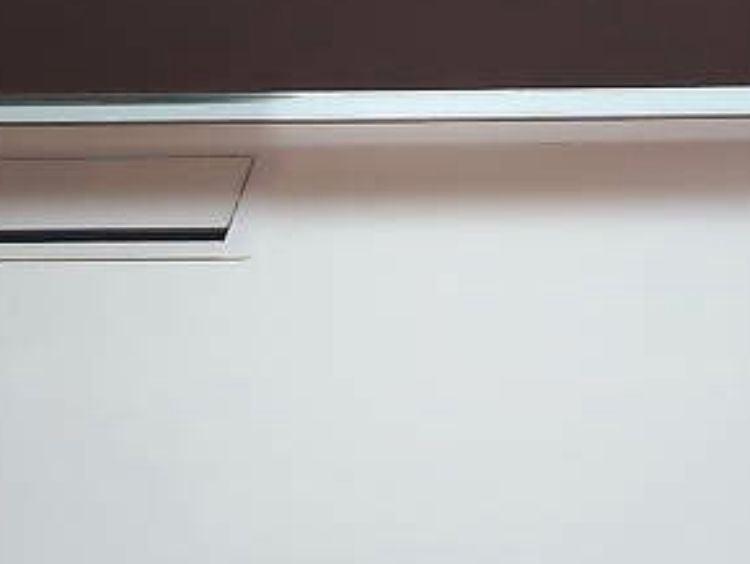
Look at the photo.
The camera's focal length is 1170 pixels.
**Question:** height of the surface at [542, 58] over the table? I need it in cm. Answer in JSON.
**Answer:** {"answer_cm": 4.1}

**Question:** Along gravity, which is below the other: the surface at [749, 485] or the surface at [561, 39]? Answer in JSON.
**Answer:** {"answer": "surface at [749, 485]"}

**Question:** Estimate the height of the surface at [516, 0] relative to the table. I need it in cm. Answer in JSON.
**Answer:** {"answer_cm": 7.4}

